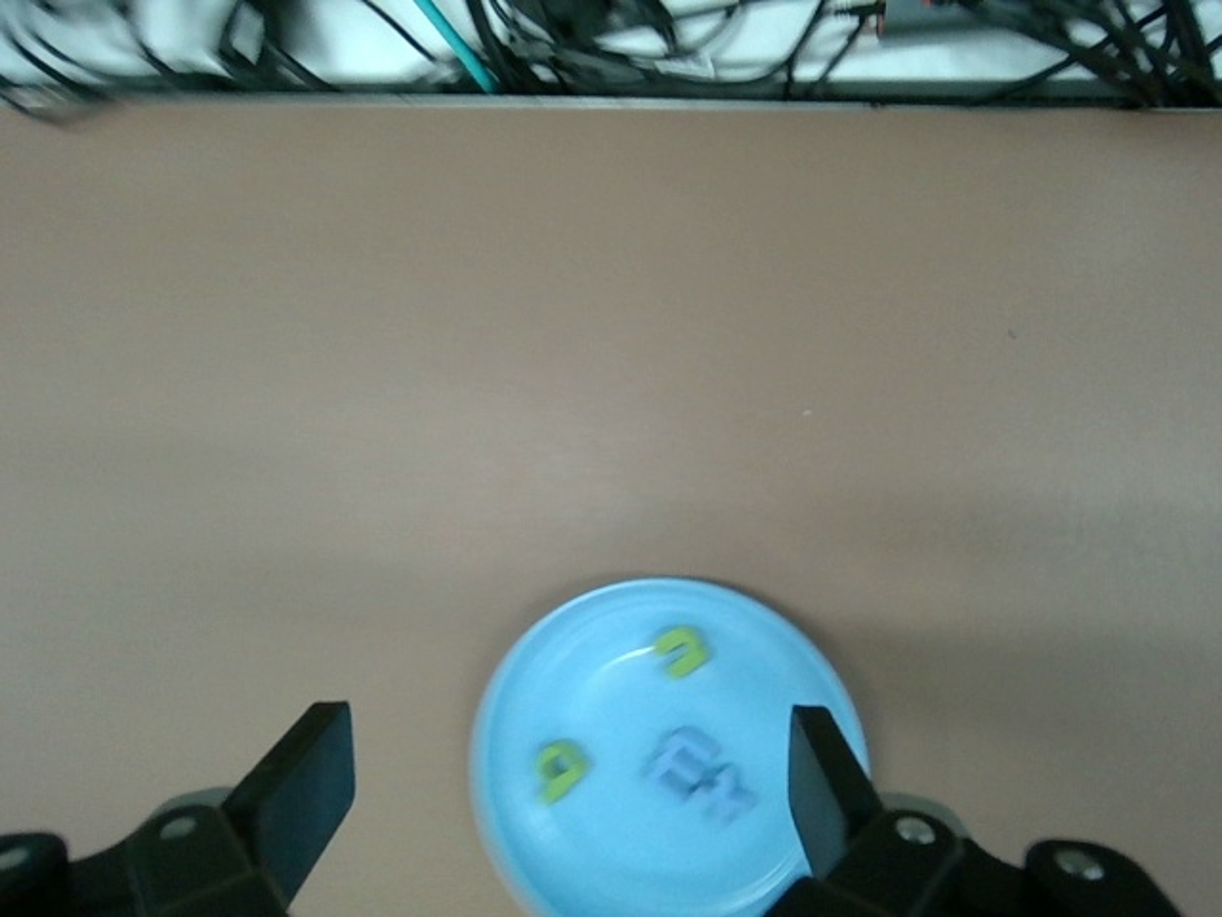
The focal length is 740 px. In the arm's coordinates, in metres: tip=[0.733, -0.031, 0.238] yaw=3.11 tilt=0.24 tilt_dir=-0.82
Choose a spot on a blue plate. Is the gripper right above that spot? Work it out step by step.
Blue plate: pixel (631, 749)
Spot straight below the gripper: (671, 619)
Gap right in the image ~ -0.024 m
Gap up in the image ~ -0.071 m
Image right, in the arm's axes = (cos(yaw), sin(yaw)) = (cos(3.11), sin(3.11)) = (-1.000, 0.032)
Image up, in the arm's axes = (-sin(yaw), cos(yaw)) = (-0.032, -1.000)
Move = gap right * image right + gap up * image up = -0.024 * (-1.000, 0.032) + (-0.071) * (-0.032, -1.000) = (0.026, 0.070) m
New position = tip + move = (0.733, -0.031) + (0.026, 0.070) = (0.759, 0.039) m
Distance to move = sqrt(0.026**2 + 0.070**2) = 0.075 m
Lined up (within 0.02 m)? 0.075 >= 0.02, so no
